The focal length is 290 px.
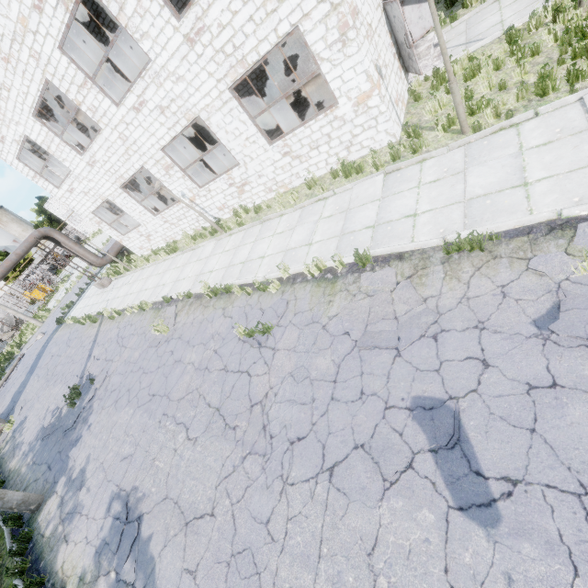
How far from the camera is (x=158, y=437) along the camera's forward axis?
776cm

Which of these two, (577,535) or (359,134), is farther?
(359,134)

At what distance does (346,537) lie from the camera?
400 cm

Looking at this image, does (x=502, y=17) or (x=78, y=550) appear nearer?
(x=78, y=550)

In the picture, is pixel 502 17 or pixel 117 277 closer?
pixel 502 17

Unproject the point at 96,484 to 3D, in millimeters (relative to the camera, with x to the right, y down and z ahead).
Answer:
(-5561, 5355, 8258)

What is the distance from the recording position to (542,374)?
373 cm

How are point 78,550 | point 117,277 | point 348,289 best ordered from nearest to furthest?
point 348,289 → point 78,550 → point 117,277

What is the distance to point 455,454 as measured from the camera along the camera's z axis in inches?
150

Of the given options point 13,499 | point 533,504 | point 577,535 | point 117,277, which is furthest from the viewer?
point 117,277

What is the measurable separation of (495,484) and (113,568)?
7579 mm

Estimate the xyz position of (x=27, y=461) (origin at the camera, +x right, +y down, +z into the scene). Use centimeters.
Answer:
(-1105, 694, 1217)

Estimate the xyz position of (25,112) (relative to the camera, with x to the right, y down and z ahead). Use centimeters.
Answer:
(-1146, -774, 1254)

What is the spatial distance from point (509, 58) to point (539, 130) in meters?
3.76

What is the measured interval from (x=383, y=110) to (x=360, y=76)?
3.64ft

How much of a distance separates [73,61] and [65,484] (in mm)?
13943

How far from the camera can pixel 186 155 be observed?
24.0m

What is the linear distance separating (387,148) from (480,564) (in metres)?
9.57

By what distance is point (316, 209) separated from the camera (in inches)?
379

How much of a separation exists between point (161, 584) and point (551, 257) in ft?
28.0

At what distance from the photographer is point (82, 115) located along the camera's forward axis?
18.8 metres

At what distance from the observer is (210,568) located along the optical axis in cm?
489

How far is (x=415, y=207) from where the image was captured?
687cm
